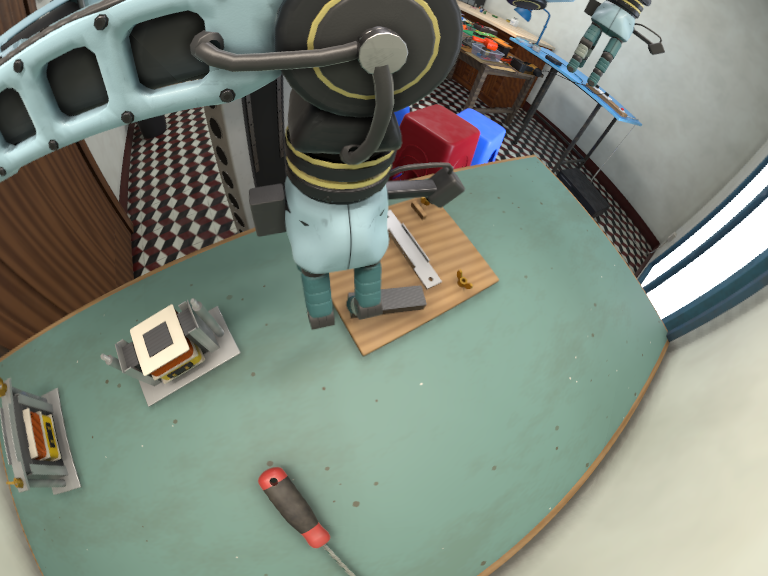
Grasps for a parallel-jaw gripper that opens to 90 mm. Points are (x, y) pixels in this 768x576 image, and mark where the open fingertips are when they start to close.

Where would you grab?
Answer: [[277, 516], [315, 494]]

